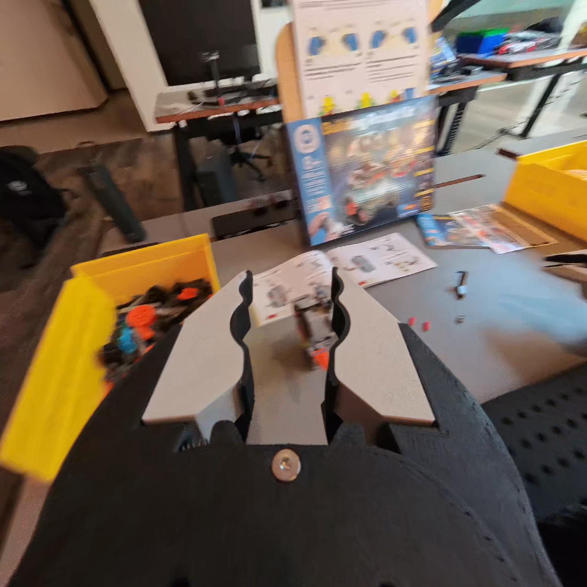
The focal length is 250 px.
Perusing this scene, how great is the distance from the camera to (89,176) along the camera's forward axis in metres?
0.49

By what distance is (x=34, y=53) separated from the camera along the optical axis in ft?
13.76

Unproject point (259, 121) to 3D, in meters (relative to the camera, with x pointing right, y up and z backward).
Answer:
(-0.210, 1.070, -1.534)

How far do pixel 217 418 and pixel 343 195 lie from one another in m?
0.51

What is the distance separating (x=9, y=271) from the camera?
172.8 centimetres

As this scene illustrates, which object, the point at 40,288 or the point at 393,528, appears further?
the point at 40,288

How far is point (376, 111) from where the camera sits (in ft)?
1.52

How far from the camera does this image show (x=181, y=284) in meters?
0.47

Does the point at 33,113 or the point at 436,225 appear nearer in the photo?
the point at 436,225

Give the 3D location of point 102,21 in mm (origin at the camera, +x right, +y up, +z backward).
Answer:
(-2245, 3196, -2891)

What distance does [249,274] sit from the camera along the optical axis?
13.2 cm

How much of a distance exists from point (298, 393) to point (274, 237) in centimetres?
37.2

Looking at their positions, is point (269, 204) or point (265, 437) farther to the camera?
point (269, 204)

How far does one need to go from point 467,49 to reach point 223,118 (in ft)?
7.36

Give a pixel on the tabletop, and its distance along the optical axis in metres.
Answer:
[476,356], 0.357 metres

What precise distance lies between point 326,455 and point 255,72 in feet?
6.17

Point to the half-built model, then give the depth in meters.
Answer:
(312,330), 0.288 meters

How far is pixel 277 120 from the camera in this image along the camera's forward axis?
1.57 metres

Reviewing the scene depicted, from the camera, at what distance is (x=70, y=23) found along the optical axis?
433.3 centimetres
